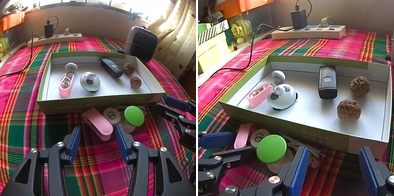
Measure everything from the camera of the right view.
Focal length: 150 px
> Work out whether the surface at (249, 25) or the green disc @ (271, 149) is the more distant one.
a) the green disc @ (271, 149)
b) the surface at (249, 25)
b) the surface at (249, 25)
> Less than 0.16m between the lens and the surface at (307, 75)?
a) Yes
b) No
b) No
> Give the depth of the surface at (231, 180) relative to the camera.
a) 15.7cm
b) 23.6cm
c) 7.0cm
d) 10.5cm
a) 15.7cm
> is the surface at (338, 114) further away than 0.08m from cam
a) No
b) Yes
b) Yes
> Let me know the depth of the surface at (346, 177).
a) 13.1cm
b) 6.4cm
a) 13.1cm
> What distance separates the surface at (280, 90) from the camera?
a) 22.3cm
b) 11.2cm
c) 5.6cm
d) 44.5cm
a) 22.3cm
